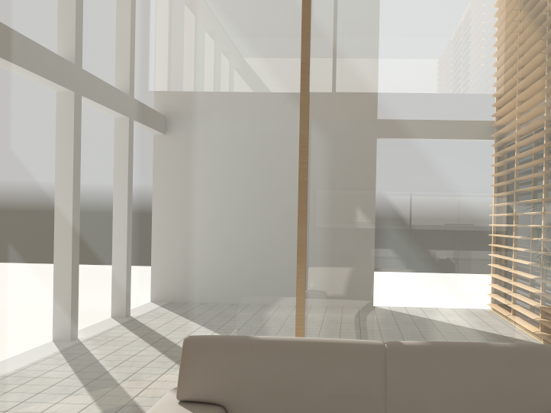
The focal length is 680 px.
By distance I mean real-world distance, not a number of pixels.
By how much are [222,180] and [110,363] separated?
3.97 ft

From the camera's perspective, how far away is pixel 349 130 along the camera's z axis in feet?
12.2

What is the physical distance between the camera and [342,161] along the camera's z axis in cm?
370

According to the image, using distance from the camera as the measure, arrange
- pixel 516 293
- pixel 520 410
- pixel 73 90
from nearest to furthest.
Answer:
pixel 520 410 → pixel 516 293 → pixel 73 90

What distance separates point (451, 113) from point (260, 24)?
1160 mm

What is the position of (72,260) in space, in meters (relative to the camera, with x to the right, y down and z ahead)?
(-1.14, 0.31, 3.89)

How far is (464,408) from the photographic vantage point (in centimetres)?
272

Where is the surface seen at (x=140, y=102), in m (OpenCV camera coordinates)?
(-0.75, -0.58, 3.86)

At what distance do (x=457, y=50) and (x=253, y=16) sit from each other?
44.7 inches

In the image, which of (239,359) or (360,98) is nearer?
(239,359)

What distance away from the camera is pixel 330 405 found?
109 inches

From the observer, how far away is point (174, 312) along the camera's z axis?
3815mm

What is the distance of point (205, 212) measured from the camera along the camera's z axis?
3.81 m

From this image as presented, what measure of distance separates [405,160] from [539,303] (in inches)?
41.7

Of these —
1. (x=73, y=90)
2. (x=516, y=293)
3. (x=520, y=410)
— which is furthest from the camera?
(x=73, y=90)

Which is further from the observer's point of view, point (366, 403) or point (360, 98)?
point (360, 98)

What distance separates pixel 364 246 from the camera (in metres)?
3.68

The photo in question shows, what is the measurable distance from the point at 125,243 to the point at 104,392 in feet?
2.77

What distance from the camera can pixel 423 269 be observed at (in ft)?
11.9

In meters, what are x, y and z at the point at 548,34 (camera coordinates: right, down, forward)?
(1.47, -0.93, 3.60)

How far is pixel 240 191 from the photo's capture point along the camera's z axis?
149 inches

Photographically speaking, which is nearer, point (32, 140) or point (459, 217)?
point (459, 217)

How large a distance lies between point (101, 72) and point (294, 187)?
1263 mm
